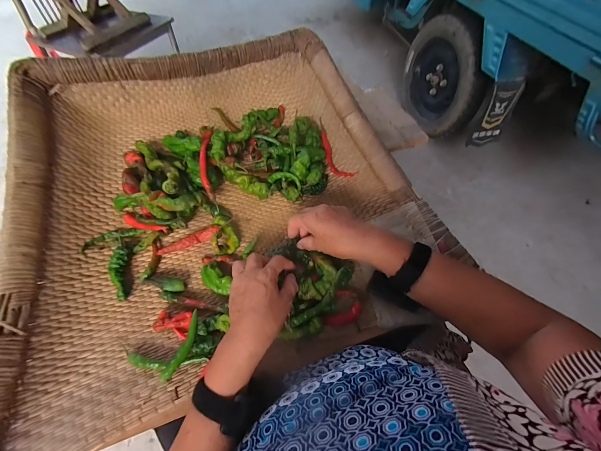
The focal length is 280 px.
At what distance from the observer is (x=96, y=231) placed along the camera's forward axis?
45.9 centimetres

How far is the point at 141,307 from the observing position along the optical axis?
40.9 centimetres

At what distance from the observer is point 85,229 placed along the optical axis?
44.9cm

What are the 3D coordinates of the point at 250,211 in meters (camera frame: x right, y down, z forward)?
(-0.094, -0.027, 0.518)

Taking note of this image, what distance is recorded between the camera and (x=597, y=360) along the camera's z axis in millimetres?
226

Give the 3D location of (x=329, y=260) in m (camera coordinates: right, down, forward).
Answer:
(0.043, 0.053, 0.414)

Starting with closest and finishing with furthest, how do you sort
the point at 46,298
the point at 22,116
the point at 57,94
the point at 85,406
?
the point at 85,406 < the point at 46,298 < the point at 22,116 < the point at 57,94

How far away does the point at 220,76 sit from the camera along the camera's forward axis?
23.18 inches

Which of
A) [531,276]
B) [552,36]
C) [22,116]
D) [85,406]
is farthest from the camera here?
[531,276]

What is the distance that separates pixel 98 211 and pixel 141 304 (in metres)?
0.19

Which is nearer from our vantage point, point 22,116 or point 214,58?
point 22,116

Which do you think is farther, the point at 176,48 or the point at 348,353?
the point at 176,48

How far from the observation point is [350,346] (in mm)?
371

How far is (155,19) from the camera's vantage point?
3.521 ft

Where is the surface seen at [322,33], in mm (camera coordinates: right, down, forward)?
(170, -1458, 2098)

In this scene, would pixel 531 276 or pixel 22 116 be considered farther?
pixel 531 276

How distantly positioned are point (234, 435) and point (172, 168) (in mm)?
422

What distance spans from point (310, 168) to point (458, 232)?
0.81 m

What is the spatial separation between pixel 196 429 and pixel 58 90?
603 millimetres

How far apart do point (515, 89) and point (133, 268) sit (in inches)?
48.24

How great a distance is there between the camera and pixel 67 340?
0.36 meters

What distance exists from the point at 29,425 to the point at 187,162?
1.320 feet

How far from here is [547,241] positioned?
110.3cm
